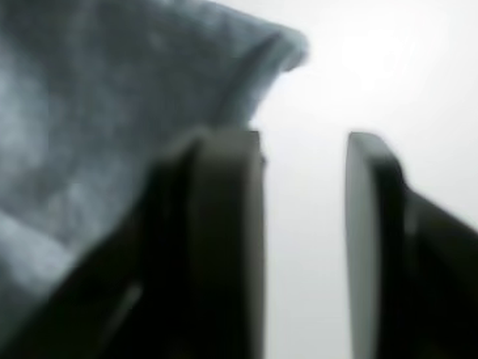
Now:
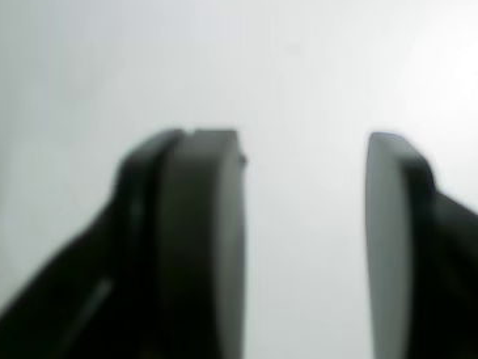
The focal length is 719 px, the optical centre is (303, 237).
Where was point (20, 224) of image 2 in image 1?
out of view
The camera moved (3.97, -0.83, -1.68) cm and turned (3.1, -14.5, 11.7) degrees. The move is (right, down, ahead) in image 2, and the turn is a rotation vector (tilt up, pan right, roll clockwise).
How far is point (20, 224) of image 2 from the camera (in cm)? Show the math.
Match in image 1: out of view, so can't triangulate
Depth ~ 26.1 cm
